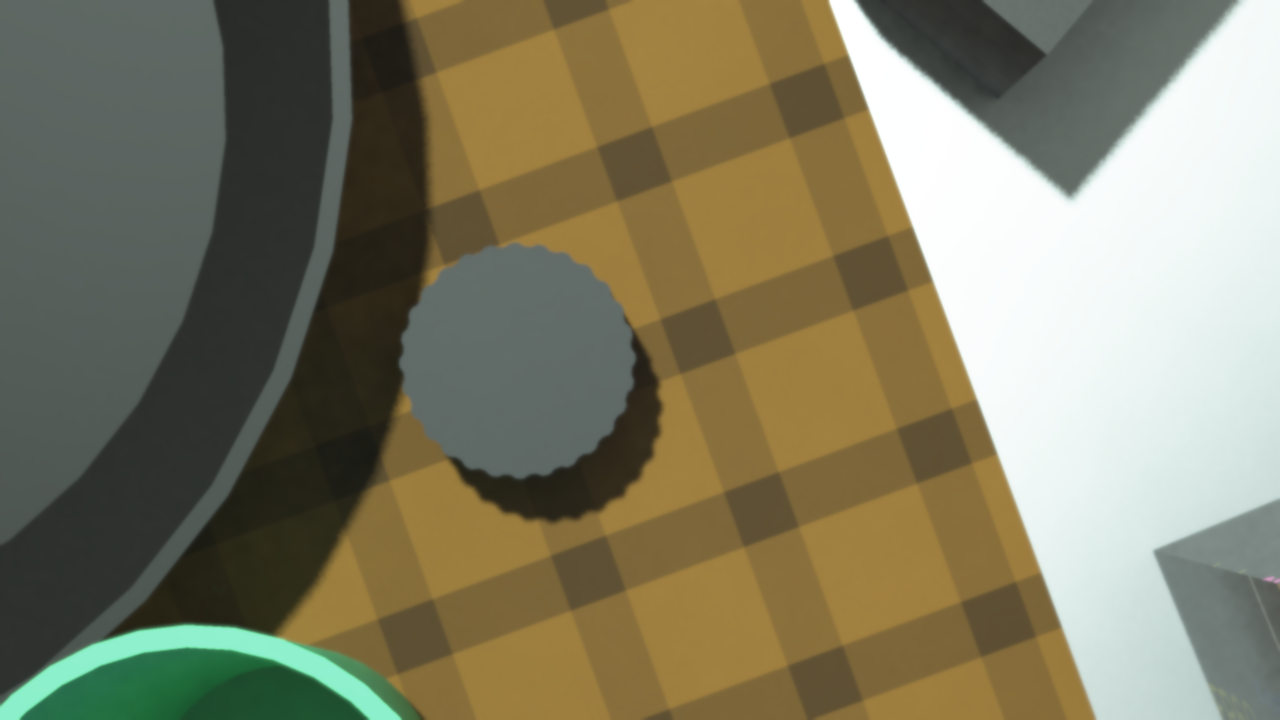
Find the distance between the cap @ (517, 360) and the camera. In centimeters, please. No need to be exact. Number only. 41
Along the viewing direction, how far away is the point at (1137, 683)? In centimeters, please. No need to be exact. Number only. 43
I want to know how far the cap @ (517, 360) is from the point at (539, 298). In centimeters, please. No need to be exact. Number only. 1
